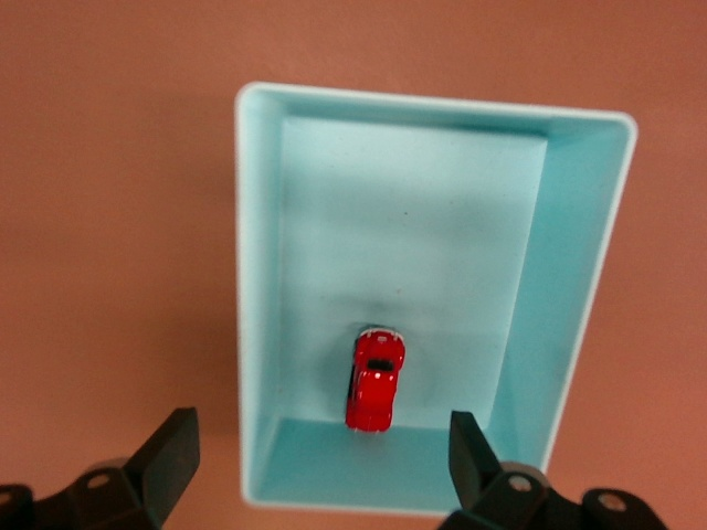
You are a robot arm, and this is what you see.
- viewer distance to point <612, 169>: 27.9 cm
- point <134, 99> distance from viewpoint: 34.5 cm
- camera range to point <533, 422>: 35.3 cm
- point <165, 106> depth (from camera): 34.7 cm
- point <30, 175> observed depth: 36.2 cm
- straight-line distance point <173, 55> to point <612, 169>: 33.5 cm
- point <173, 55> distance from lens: 33.6 cm
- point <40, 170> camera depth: 36.1 cm
